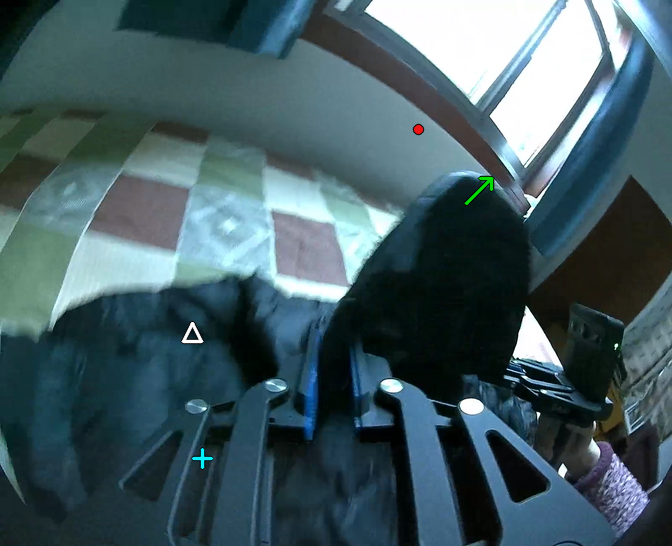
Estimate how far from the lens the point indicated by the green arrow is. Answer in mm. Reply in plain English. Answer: In camera coordinates, the point indicated by the green arrow has a depth of 728 millimeters.
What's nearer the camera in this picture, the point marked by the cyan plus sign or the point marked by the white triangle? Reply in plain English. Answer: Out of the point marked by the cyan plus sign and the point marked by the white triangle, closest to the camera is the point marked by the cyan plus sign.
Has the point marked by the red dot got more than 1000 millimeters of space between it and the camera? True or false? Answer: False.
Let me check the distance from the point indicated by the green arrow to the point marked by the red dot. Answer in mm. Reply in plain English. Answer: Straight-line distance, the point indicated by the green arrow to the point marked by the red dot: 388 millimeters.
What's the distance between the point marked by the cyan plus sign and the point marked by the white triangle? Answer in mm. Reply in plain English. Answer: The estimated distance from the point marked by the white triangle to the point marked by the cyan plus sign is 104 millimeters.
